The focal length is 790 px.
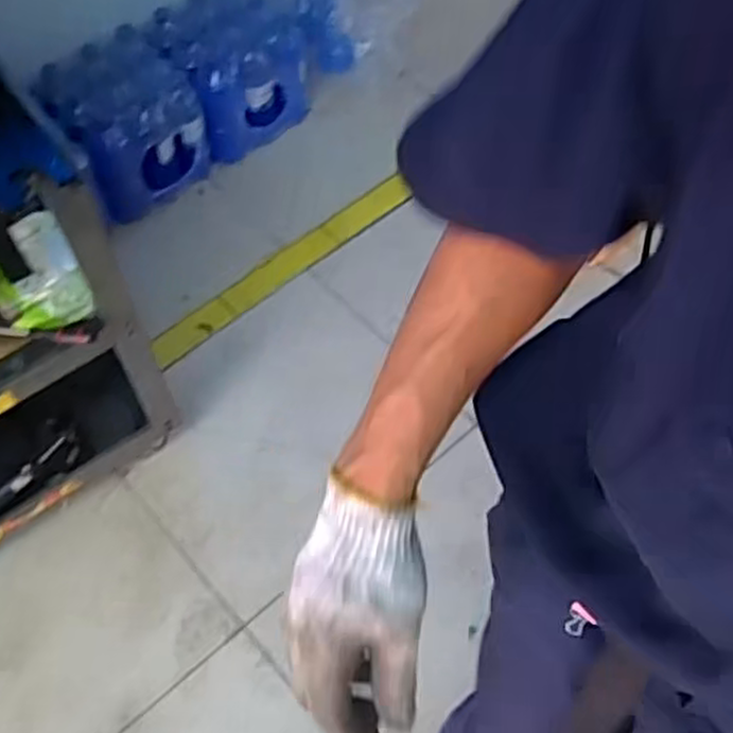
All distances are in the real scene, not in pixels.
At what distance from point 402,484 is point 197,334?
1295mm

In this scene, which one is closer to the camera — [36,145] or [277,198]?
[36,145]

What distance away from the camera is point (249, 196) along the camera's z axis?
6.454ft

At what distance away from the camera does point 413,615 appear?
0.448m

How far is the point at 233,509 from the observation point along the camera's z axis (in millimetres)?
1497

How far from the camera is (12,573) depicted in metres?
1.409

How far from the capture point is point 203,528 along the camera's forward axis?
4.816 ft

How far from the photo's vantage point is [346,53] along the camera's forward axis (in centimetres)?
205.3

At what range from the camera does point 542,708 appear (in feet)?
1.980

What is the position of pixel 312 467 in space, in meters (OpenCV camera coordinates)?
(-0.108, 0.201, 1.554)

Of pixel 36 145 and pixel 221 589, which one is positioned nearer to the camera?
pixel 36 145

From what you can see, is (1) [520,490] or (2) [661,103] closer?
(2) [661,103]

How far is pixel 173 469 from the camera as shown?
1.514 metres

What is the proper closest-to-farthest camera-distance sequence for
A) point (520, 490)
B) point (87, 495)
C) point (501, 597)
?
point (520, 490) < point (501, 597) < point (87, 495)

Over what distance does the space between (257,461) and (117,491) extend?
274 mm

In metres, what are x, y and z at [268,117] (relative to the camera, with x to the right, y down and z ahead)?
(-0.242, -0.615, 1.961)

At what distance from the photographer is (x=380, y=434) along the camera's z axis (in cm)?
44.8

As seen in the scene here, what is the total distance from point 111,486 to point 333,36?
1.255 metres

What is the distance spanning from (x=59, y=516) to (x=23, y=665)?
27.0cm

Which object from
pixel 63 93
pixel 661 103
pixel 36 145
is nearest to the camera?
pixel 661 103

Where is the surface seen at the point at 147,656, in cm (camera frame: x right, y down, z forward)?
(-38.3, 50.7, 134.8)

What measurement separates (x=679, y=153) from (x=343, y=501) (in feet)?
0.895

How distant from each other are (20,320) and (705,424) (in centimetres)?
103.1
